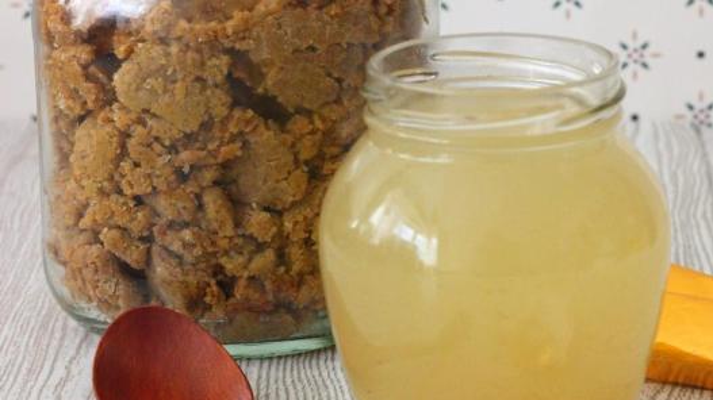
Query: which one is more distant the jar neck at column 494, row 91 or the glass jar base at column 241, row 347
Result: glass jar base
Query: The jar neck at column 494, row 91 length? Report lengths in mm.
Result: 63
